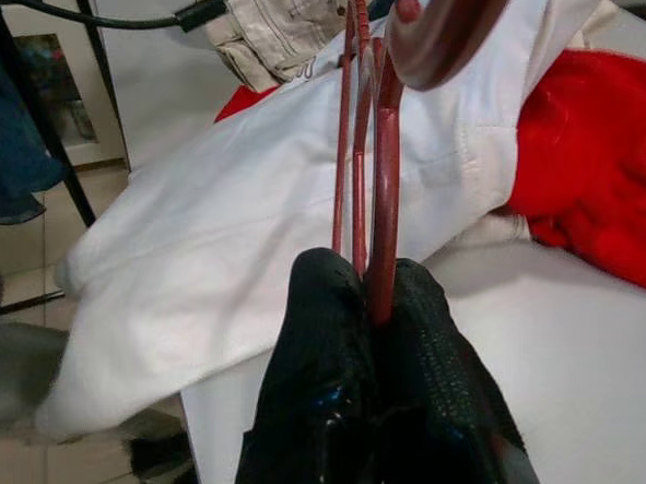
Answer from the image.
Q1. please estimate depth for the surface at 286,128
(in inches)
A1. 9.0 in

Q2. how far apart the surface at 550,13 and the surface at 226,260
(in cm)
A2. 20.8 cm

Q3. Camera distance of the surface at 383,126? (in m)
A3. 0.072 m

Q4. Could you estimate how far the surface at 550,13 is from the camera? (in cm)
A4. 22.5 cm

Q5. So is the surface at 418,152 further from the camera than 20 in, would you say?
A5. no

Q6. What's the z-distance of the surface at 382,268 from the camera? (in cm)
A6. 7.2 cm

